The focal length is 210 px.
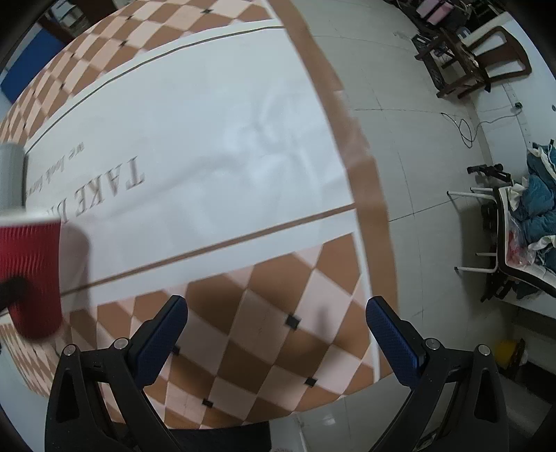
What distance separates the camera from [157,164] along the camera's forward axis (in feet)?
0.46

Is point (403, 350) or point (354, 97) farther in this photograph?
point (354, 97)

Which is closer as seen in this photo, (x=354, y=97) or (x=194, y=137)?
(x=194, y=137)

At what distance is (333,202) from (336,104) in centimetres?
8.7

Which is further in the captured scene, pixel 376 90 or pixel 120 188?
pixel 376 90

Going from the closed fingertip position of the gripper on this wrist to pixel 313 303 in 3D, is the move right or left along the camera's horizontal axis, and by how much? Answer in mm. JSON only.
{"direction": "right", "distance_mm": 28}

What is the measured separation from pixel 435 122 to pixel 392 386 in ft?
5.91

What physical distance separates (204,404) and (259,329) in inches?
4.37

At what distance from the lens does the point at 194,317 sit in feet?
0.49

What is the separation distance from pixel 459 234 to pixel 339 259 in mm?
1456

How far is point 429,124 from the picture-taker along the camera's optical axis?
3.111ft

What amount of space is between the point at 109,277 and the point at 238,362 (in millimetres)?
132

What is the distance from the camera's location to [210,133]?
142mm

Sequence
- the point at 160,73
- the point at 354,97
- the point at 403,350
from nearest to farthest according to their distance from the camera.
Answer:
the point at 403,350, the point at 160,73, the point at 354,97

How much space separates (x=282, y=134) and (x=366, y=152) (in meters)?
0.07

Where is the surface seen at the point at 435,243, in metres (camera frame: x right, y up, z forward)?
(0.937, -0.042, 0.999)

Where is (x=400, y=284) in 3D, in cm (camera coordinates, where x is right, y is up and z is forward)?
(66.6, -26.2, 98.3)

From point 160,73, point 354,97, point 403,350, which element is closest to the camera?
point 403,350

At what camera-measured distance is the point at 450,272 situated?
1.04 m

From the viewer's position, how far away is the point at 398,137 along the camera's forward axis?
92.3 cm

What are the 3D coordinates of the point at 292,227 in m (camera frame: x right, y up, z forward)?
(0.012, 0.006, 0.153)

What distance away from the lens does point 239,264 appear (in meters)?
0.15

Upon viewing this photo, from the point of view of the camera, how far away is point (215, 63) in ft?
0.45

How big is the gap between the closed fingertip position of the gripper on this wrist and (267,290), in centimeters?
2.7

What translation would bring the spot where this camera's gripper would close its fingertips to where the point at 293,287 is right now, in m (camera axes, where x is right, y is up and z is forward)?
(0.012, -0.002, 0.027)

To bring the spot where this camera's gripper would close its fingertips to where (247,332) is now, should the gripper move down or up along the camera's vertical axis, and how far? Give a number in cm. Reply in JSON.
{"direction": "down", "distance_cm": 4.0}

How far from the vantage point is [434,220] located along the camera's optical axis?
986mm
